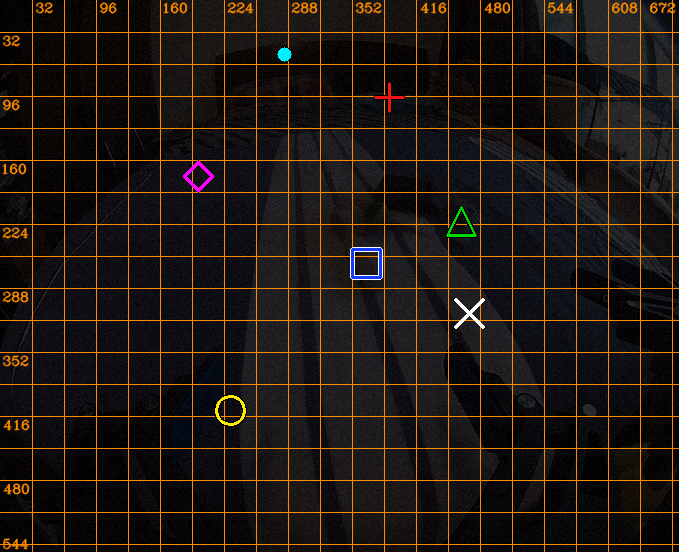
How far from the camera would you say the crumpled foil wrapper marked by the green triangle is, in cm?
29.5
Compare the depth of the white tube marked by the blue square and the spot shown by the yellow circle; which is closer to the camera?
spot shown by the yellow circle
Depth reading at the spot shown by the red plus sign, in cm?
122.7
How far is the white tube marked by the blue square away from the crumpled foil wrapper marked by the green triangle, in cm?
15.5
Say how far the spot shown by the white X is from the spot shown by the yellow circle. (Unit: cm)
19.1
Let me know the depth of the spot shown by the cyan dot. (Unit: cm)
124.1
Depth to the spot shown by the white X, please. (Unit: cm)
19.4
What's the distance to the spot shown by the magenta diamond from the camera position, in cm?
48.5
